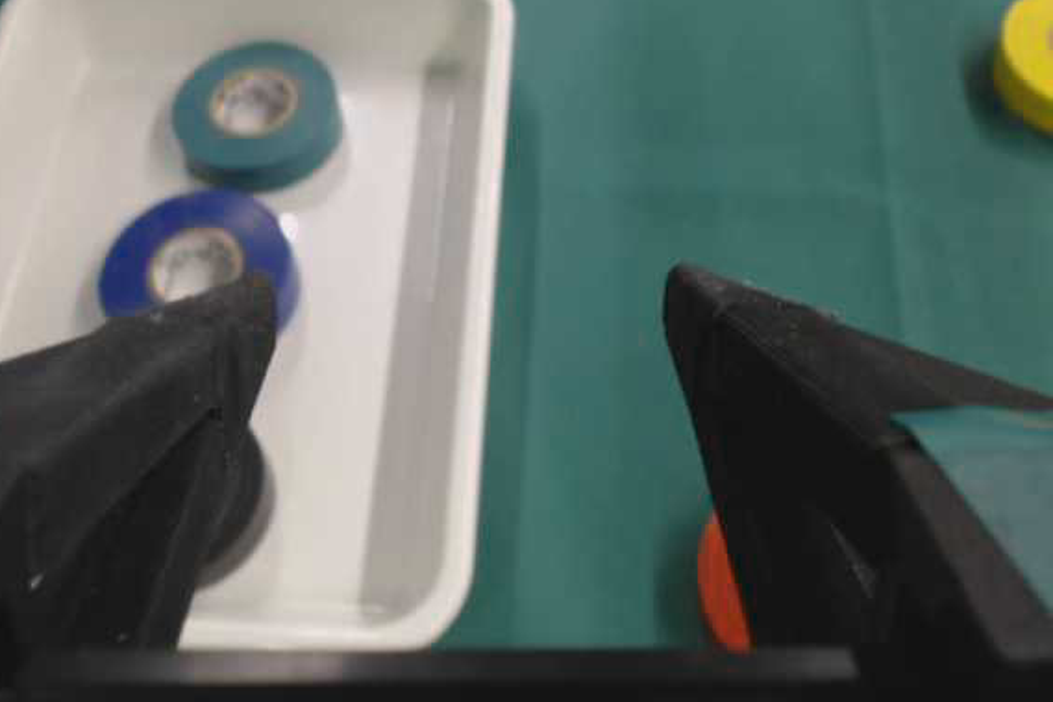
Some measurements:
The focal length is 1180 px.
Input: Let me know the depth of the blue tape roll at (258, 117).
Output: Depth: 0.500m.
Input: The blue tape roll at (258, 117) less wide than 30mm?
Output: no
